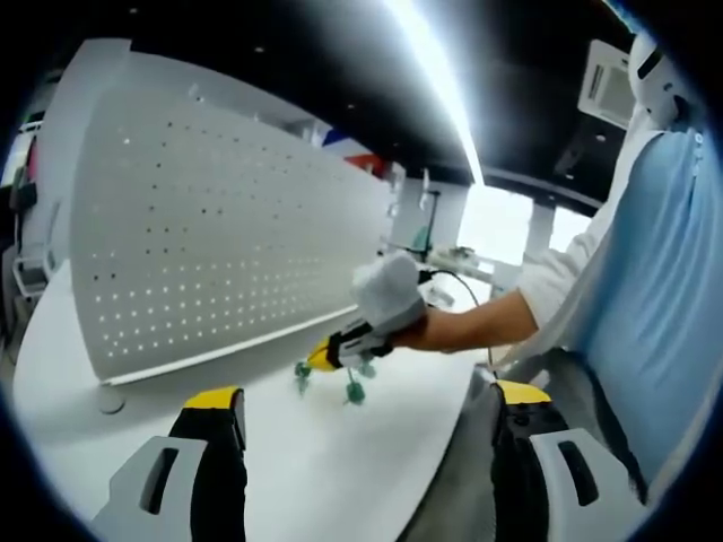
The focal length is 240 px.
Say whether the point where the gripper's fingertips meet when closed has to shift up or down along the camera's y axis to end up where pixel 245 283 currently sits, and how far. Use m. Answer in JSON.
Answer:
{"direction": "up", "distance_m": 0.038}

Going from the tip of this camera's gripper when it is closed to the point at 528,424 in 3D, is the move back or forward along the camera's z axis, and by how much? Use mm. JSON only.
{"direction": "back", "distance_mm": 63}

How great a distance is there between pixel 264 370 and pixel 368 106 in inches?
136.64

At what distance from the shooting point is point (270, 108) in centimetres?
242.0

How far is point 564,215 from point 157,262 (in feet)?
19.015

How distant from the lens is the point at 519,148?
111.90 inches

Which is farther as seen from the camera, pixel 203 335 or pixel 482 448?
pixel 203 335

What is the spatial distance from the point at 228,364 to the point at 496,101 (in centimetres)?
324.0

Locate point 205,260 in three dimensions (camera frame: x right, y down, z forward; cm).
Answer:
(-22.0, -2.2, 27.9)

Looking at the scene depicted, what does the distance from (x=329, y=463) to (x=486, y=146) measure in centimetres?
423.8

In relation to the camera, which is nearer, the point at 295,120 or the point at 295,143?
the point at 295,143

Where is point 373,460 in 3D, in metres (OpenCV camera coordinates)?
(0.010, 0.213, 0.218)

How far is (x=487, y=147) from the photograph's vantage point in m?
3.168

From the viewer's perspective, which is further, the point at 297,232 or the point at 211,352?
the point at 297,232

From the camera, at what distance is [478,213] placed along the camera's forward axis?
470.3 cm

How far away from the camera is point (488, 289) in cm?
154.0

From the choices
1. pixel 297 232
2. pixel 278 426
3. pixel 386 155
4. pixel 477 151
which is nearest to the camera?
pixel 278 426

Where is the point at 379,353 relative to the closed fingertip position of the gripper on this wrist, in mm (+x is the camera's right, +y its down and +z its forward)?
(19, 39, 143)

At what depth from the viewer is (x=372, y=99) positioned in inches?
100.49

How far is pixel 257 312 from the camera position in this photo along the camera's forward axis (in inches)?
15.35

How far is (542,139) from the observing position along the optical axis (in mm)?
2309

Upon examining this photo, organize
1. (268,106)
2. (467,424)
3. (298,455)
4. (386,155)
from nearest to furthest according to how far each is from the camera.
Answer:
1. (298,455)
2. (467,424)
3. (268,106)
4. (386,155)

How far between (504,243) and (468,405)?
197.97 inches

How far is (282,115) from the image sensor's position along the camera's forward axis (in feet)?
8.563

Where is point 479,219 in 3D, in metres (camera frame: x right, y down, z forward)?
(2.491, -1.223, 4.696)

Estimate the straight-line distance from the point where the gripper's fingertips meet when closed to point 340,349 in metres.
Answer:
0.171

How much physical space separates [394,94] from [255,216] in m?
3.015
